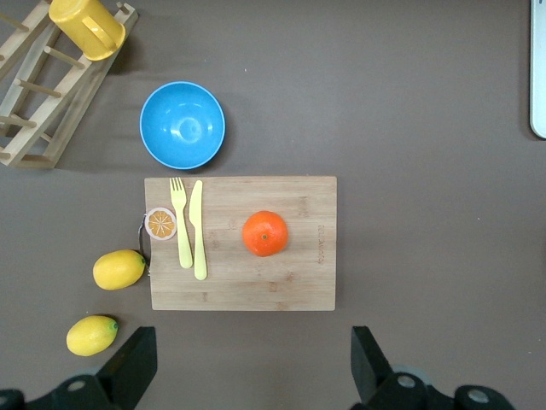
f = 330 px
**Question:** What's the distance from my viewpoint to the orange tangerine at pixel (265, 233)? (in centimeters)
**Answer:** 51

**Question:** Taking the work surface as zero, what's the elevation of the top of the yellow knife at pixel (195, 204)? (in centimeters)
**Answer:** 2

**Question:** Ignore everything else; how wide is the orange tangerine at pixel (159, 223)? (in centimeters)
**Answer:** 6

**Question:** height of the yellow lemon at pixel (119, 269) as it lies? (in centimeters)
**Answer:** 5

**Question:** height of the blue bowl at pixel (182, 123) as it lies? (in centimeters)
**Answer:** 5

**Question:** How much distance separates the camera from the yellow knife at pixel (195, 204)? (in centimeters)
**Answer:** 56

